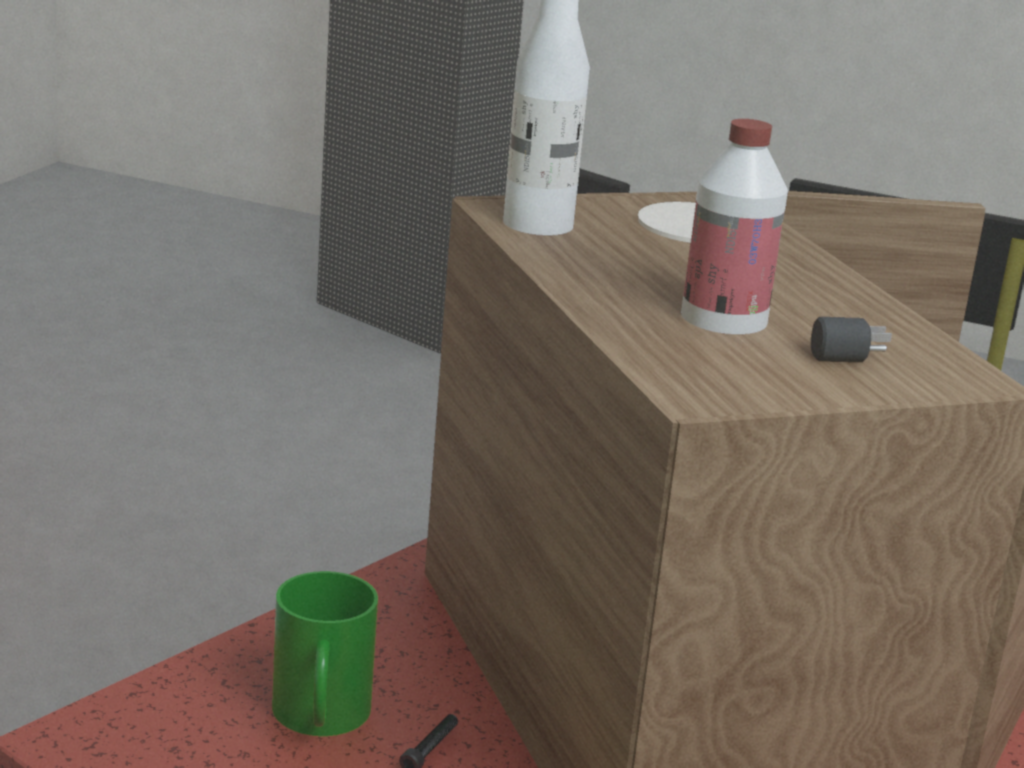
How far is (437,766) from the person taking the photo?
1.402 metres

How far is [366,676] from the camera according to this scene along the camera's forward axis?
1429mm

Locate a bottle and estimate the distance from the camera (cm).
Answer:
[735,235], 125.9 cm

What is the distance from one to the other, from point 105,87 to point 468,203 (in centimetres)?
420.5

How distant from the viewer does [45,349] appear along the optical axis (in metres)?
4.221

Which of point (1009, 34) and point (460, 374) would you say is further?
point (1009, 34)

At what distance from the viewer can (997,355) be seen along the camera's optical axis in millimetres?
3000

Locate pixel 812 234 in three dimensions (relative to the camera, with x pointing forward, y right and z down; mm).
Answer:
(1655, 285, -142)

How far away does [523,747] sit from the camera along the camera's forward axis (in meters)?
1.436

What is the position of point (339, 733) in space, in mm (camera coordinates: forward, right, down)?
(1430, -141, 287)

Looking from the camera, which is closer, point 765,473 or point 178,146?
point 765,473

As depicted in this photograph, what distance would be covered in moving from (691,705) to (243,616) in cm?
205.1

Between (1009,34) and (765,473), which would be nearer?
(765,473)

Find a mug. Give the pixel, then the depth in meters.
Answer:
(324, 653), 1.372 meters

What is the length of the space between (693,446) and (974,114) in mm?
3646

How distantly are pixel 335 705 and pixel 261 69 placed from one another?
406.7 cm

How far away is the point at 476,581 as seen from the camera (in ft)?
5.039

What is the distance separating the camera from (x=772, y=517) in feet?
3.887

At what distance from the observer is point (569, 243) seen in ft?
4.760
